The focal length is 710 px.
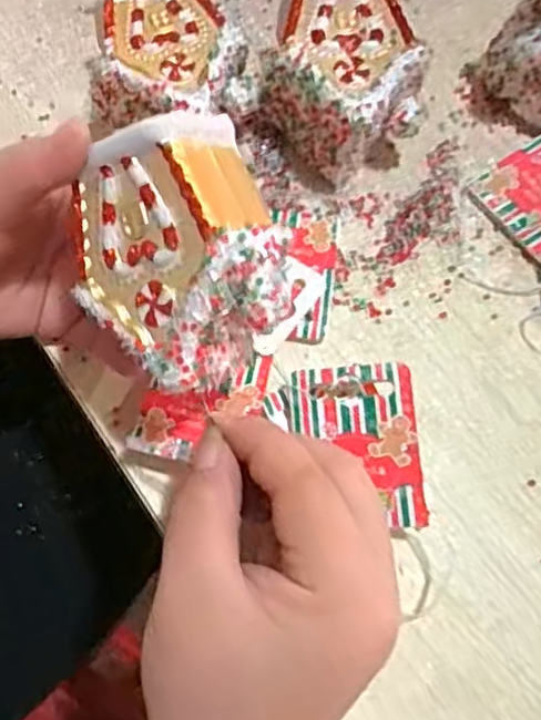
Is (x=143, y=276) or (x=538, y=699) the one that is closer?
(x=143, y=276)

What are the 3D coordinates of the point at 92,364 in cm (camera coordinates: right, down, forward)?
(-7.5, 0.1, 28.5)

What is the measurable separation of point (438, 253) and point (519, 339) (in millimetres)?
48

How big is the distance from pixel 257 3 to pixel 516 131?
0.141 metres

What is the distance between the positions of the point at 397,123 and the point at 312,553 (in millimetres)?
195

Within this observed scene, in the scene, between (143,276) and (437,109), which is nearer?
(143,276)

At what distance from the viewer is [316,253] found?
315 mm

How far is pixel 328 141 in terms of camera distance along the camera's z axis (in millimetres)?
311

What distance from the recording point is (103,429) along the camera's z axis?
27.9cm

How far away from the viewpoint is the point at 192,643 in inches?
8.06

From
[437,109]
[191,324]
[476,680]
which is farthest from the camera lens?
[437,109]

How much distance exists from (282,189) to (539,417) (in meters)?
0.140

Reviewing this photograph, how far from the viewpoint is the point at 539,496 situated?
29.8 centimetres

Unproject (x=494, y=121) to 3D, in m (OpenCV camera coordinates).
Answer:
(0.101, -0.115, 0.361)

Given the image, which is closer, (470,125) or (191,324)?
(191,324)

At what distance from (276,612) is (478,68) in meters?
0.280

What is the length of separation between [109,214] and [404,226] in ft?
0.507

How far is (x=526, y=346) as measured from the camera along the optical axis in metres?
0.321

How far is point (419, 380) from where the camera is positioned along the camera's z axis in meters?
0.309

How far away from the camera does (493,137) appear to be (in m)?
0.357

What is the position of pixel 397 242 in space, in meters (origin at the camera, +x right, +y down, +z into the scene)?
(0.052, -0.053, 0.329)

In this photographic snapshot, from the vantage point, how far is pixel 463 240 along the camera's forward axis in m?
0.334

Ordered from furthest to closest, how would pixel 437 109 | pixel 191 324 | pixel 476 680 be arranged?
1. pixel 437 109
2. pixel 476 680
3. pixel 191 324
